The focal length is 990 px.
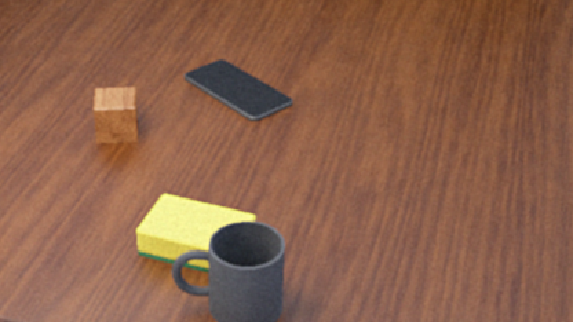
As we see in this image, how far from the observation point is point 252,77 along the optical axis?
4.545ft

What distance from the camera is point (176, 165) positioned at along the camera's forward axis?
121.7 cm

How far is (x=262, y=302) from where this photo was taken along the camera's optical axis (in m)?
0.968

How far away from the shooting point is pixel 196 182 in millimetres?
1190

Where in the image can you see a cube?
(116,114)

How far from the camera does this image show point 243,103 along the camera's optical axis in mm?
1327

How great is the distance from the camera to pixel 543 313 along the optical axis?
1026 millimetres

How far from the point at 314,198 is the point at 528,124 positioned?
1.083 feet

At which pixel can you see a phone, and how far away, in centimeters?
(238,90), 135.6 centimeters

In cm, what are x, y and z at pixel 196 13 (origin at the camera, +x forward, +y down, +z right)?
(156.7, -23.5, -14.3)

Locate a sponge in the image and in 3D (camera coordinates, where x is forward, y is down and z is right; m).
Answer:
(182,229), at (1.059, 0.073, -0.111)

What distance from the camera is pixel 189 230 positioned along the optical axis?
105.7 cm

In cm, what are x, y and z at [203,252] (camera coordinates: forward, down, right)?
(97.2, 9.0, -8.2)

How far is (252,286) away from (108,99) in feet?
1.312

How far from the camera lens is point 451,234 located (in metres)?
1.125

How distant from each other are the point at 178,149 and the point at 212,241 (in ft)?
0.958
